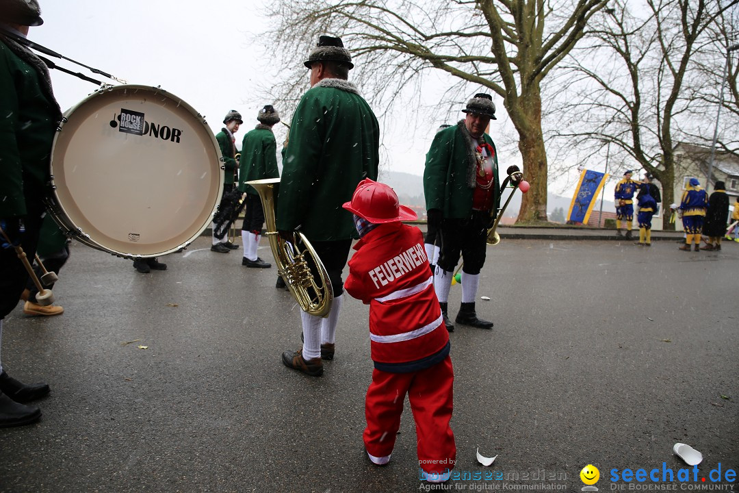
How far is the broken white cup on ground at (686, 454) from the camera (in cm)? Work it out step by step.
Opposite edges: (673, 445), (700, 462)
True size: about 16.1 cm
Size in the image = sqrt((700 - 673)^2 + (462 - 445)^2) = 32 px
Focal length: about 480 px
Depth = focal length * true size / size in the image = 480 * 16.1 / 32 = 241.5 cm
